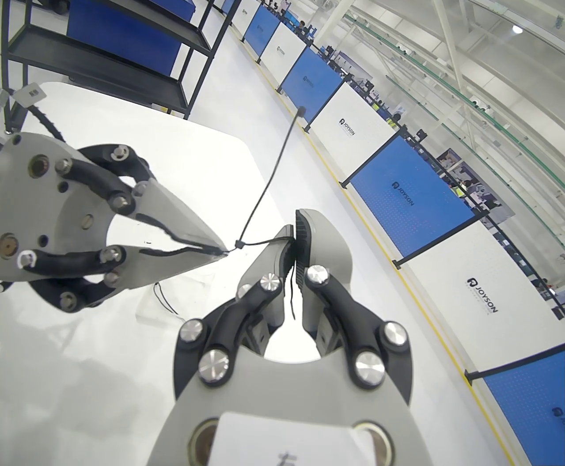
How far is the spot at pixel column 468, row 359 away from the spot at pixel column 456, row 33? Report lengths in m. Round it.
Measured point to point, the spot at pixel column 468, row 359 and the spot at pixel column 456, row 33 are 6.37 metres apart.
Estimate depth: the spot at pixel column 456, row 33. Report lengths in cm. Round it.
The estimated depth of the spot at pixel column 456, row 33 from the camera is 395 centimetres.
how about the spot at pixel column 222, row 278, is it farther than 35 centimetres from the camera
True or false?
True
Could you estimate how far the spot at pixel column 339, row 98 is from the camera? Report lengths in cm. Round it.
Along the camera's viewing axis, the spot at pixel column 339, row 98 is 343 centimetres out.
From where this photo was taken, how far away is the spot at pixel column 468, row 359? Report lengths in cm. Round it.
From the viewpoint of this photo, the spot at pixel column 468, row 359 is 218 centimetres away.
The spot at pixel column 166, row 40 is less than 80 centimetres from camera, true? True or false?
False
